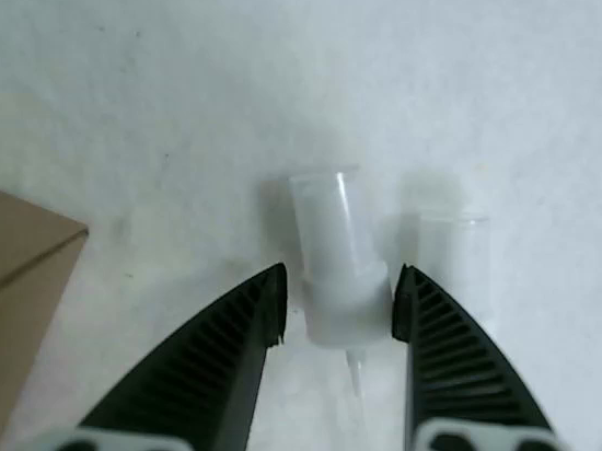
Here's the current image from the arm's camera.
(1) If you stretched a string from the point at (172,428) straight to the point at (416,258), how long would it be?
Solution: 8.7 centimeters
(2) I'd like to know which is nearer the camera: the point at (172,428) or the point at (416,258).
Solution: the point at (172,428)
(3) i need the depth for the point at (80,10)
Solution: 12.6 centimeters
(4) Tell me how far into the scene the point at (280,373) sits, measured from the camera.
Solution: 14.5 centimeters
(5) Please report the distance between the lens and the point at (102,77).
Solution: 12.9 centimeters
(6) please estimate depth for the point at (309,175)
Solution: 13.4 centimeters
